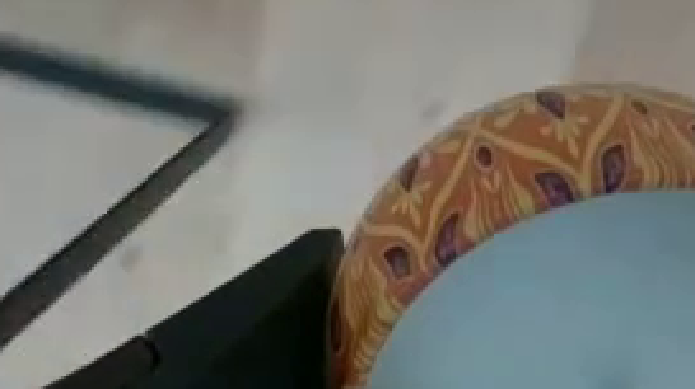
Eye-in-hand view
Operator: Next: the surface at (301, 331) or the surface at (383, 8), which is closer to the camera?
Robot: the surface at (301, 331)
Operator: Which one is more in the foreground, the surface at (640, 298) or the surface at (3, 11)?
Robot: the surface at (640, 298)
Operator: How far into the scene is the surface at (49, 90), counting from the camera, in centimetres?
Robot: around 28.1 cm
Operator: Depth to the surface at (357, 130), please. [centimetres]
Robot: around 26.6 cm
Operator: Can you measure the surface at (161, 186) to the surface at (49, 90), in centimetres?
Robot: around 4.6 cm
